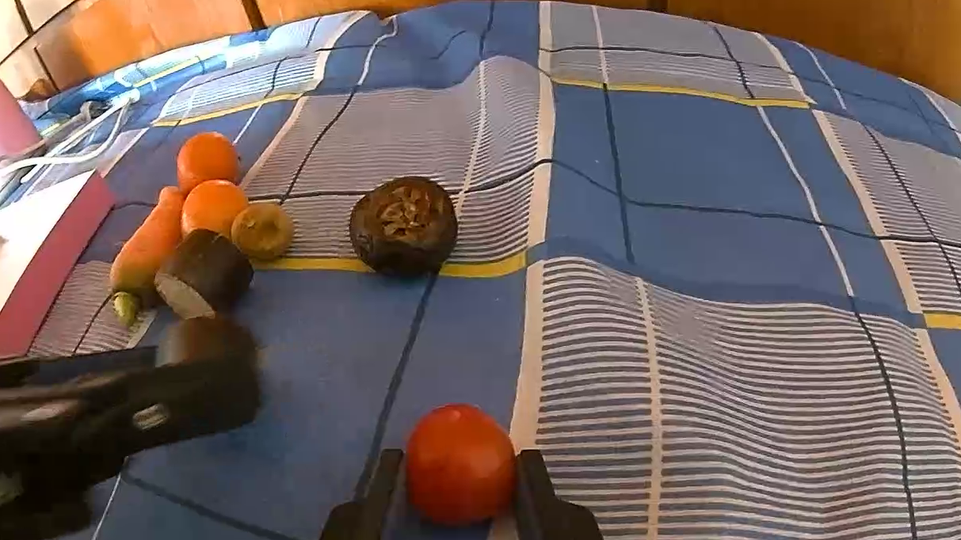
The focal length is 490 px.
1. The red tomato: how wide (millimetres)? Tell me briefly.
The red tomato has a width of 26mm.
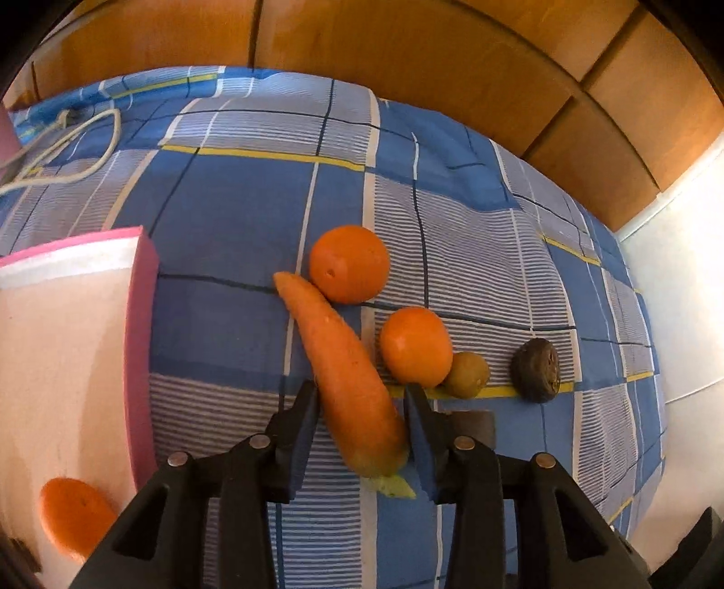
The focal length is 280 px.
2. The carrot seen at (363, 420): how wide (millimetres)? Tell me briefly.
The carrot seen at (363, 420) has a width of 24mm.
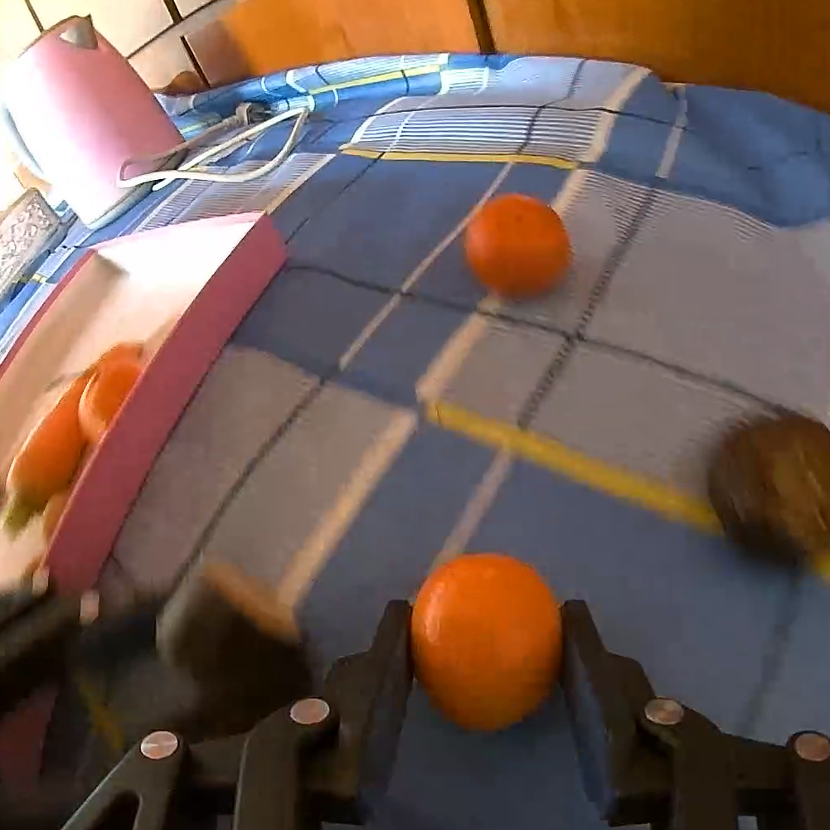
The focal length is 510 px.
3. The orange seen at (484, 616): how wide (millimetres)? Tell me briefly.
The orange seen at (484, 616) has a width of 32mm.
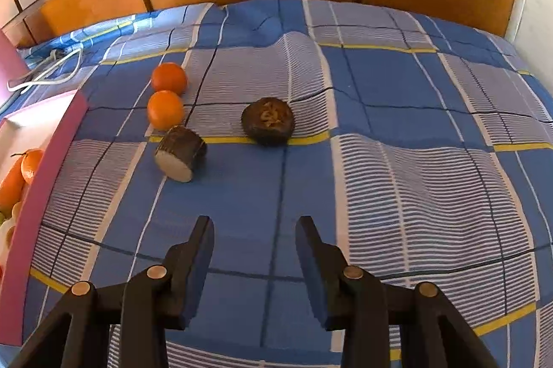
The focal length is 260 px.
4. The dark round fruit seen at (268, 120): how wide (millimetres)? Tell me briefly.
The dark round fruit seen at (268, 120) has a width of 42mm.
